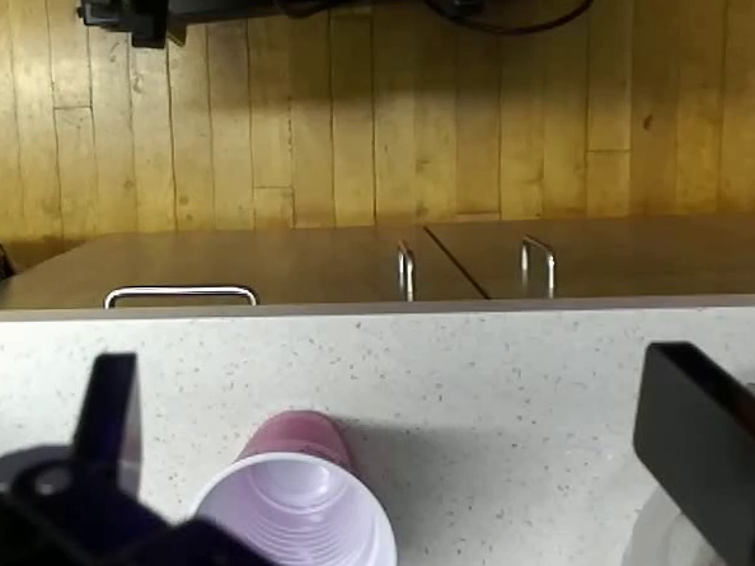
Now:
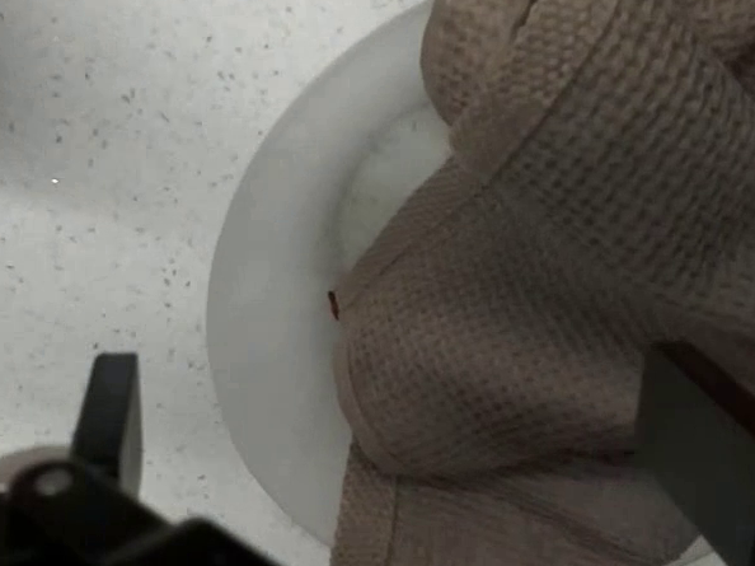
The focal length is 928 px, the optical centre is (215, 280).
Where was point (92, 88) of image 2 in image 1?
[475, 514]
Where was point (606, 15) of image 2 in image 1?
out of view
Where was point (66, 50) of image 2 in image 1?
[454, 495]
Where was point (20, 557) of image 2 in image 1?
on the gripper
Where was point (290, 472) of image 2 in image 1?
out of view
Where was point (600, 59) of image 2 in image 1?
out of view
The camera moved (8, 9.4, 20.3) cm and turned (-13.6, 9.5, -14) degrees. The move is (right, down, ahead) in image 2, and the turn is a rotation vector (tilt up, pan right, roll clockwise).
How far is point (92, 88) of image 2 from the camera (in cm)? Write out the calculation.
Match in image 1: (475, 514)
Lens distortion: small
Without the rotation = (475, 514) rotated by (13.6, -9.5, 14) degrees = (276, 321)
Parallax in y = 321 - 88 = 233 px
Pixels from centre = 321 - 280 = 41 px
Depth = (focal length * move down - pixels from centre * move ahead) / parallax = (928 * 9.4 - 41 * 20.3) / 233 = (8723.2 - 832.3) / 233 = 7890.9 / 233 = 33.9 cm
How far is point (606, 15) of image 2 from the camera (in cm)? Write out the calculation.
Match in image 1: out of view, so can't triangulate
Depth ~ 20.4 cm
